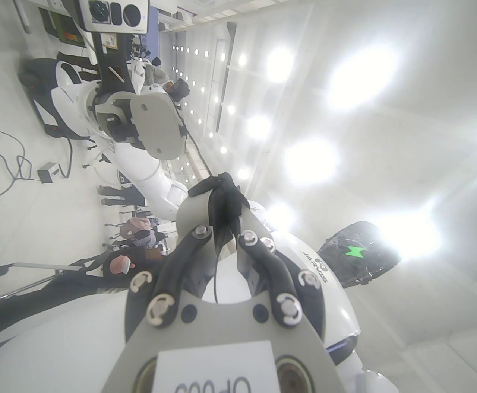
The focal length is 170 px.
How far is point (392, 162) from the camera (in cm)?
285.1
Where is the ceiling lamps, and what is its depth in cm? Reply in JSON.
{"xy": [359, 76], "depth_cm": 305.3}
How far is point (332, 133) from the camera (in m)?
3.519
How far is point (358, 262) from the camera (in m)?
0.478
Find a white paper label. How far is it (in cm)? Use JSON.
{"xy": [213, 366], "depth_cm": 4.7}
